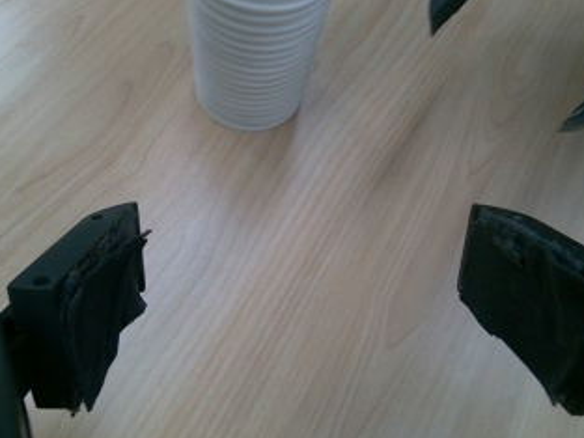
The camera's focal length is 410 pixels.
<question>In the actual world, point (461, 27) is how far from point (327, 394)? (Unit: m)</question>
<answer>0.290 m.</answer>
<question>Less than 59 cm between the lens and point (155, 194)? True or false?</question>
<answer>True.</answer>
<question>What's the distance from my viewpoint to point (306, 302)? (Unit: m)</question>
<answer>0.226 m.</answer>
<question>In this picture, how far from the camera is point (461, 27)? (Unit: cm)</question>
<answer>32.5 cm.</answer>
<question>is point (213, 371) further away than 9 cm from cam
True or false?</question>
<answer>True.</answer>
